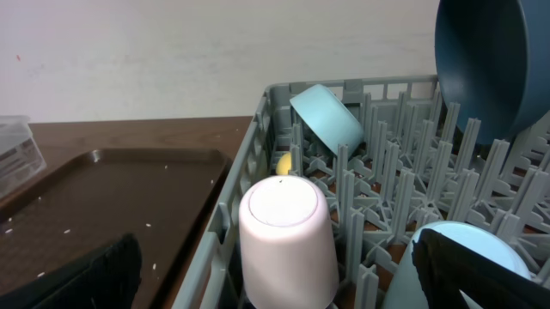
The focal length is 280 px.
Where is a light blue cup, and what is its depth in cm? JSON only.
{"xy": [329, 119], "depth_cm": 34.5}
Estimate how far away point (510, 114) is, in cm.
32.6
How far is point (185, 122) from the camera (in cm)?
63.7
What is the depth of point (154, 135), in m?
0.597
